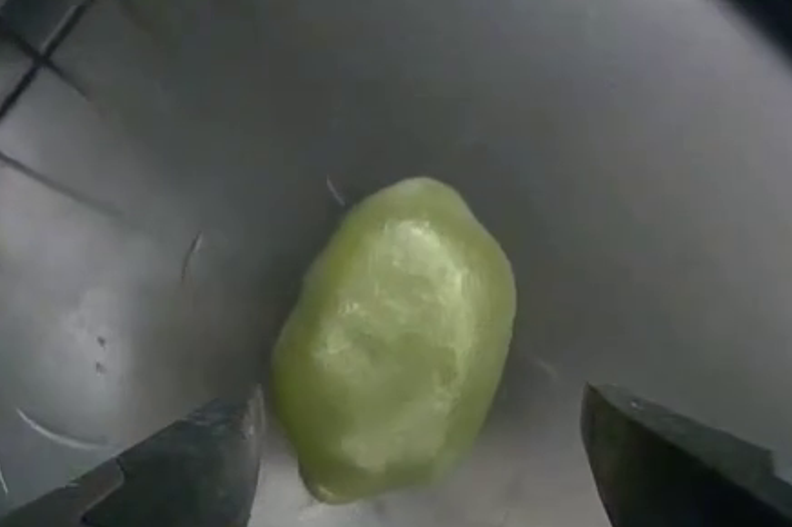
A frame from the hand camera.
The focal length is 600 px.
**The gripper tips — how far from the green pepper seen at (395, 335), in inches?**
About 1 in.

